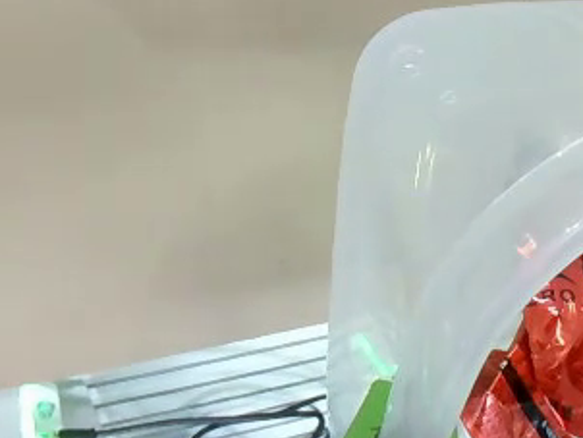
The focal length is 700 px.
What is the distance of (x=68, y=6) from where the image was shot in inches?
10.90

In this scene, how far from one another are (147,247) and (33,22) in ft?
0.444

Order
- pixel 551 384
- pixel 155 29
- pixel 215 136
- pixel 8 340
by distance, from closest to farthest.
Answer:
pixel 551 384, pixel 155 29, pixel 215 136, pixel 8 340

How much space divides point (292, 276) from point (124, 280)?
9.6cm

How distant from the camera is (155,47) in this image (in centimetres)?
29.9

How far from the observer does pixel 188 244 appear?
14.46 inches

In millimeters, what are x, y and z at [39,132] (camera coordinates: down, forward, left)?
(-40, 307, 116)

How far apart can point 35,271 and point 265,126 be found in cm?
14.2

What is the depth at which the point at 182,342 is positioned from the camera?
16.15 inches

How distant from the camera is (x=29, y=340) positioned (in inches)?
14.90

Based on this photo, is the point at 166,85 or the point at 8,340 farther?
the point at 8,340

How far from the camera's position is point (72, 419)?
60.4cm

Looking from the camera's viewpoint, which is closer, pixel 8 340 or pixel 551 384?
pixel 551 384

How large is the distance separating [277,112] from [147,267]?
10.9 centimetres

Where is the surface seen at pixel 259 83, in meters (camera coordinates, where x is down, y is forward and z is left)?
(-0.063, 0.323, 0.015)

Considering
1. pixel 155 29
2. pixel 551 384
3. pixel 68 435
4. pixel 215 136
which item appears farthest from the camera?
pixel 68 435

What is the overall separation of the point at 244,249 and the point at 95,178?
93 mm

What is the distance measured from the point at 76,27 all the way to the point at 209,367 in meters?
0.418

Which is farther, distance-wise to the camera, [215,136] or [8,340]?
[8,340]

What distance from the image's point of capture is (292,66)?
1.055ft

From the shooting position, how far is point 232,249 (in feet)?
1.239

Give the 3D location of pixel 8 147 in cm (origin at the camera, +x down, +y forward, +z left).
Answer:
(-3.4, 30.7, 13.2)

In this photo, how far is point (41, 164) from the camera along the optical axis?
0.317 metres
